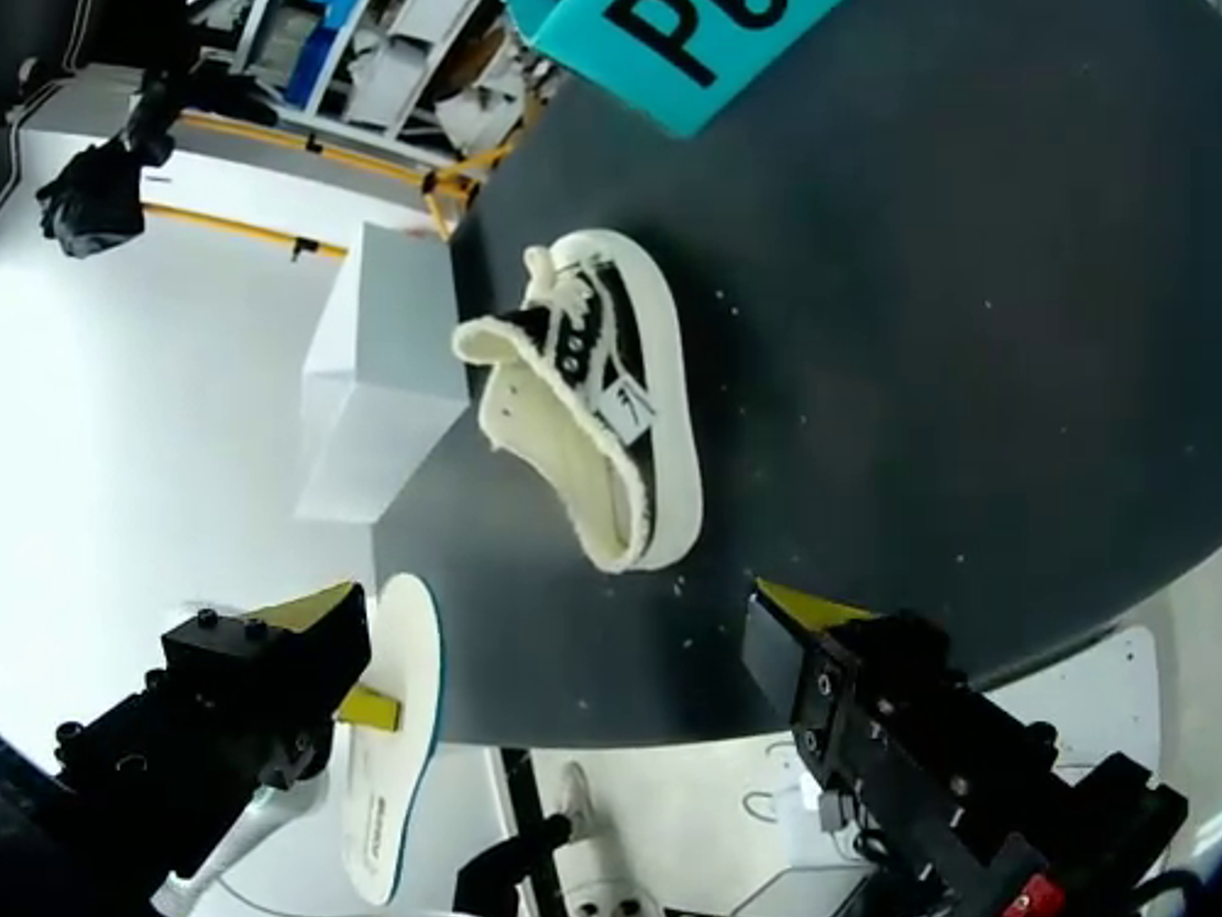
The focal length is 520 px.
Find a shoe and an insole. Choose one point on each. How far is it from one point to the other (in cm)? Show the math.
Shoe: at (595, 382), depth: about 30.7 cm
Insole: at (387, 749), depth: about 25.8 cm
Offset in the image plane: about 26.0 cm
Depth offset = 30.7 - 25.8 = 4.9 cm
Straight-line distance = sqrt(offset in the image plane^2 + depth offset^2) = sqrt(26.0^2 + 4.9^2) = 26.5 cm
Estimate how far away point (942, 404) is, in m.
0.20
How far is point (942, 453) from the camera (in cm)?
19.7
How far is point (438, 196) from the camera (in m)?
2.21
